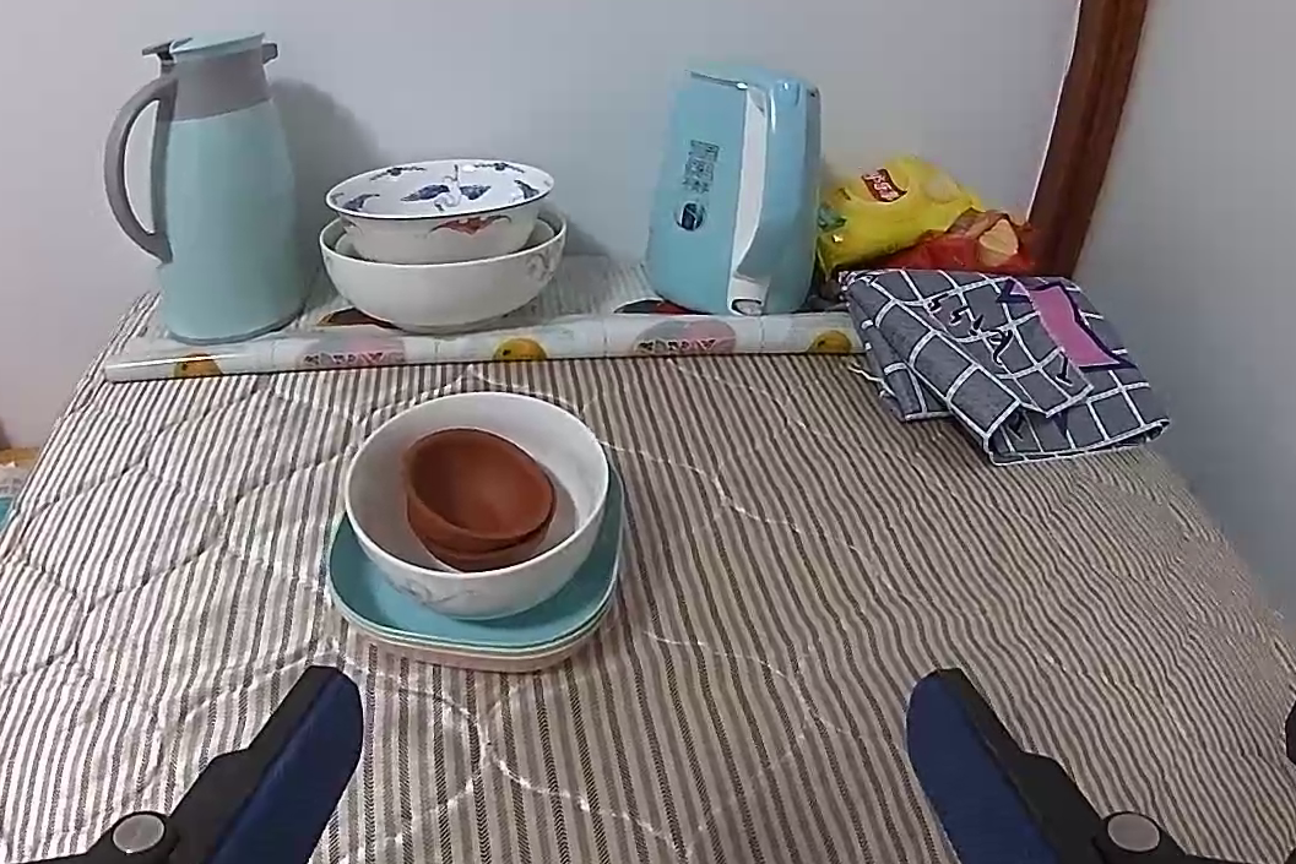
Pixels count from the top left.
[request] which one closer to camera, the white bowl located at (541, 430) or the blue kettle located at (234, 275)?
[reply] The white bowl.
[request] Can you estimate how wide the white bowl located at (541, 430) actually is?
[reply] 0.118 m.
